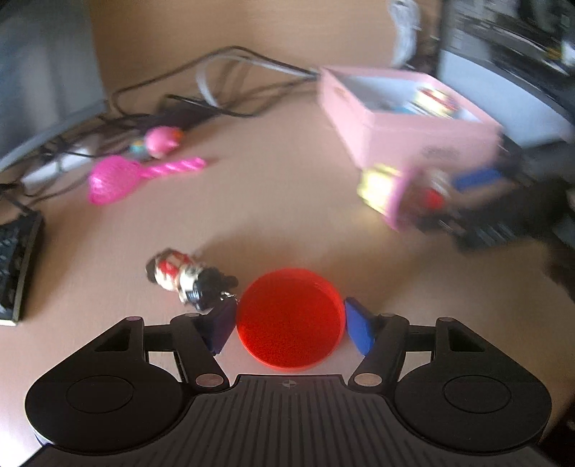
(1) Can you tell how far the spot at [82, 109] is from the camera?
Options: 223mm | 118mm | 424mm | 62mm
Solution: 223mm
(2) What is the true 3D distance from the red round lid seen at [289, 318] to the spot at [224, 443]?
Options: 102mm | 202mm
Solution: 102mm
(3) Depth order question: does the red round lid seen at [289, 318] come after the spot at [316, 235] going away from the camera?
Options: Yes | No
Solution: No
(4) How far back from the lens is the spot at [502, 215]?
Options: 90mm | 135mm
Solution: 135mm
